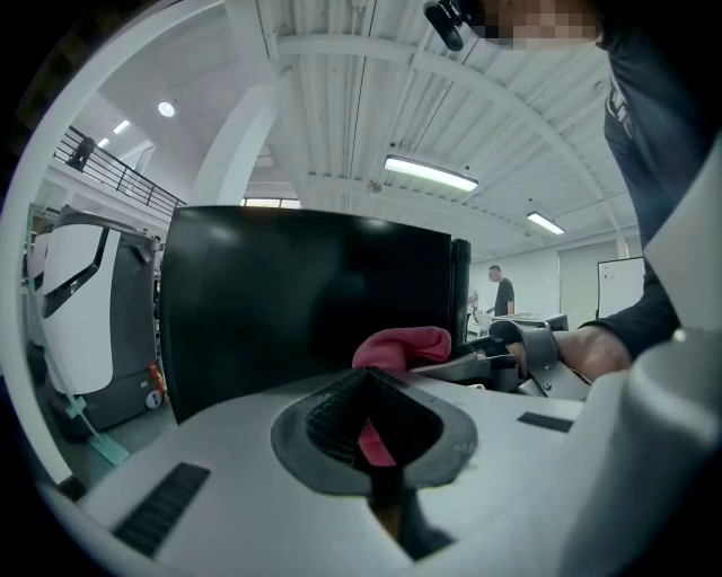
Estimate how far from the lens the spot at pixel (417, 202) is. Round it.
9 feet
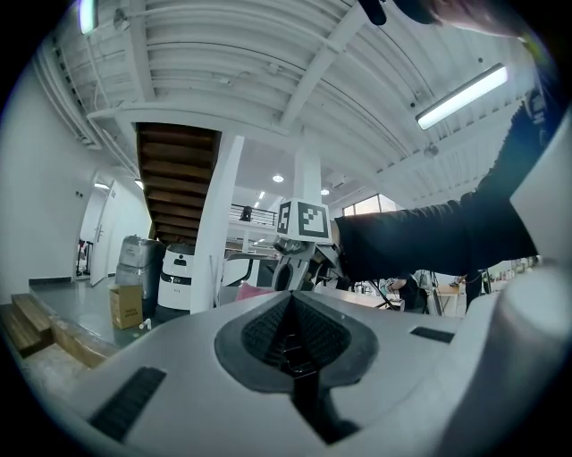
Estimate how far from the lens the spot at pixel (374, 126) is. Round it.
4 feet
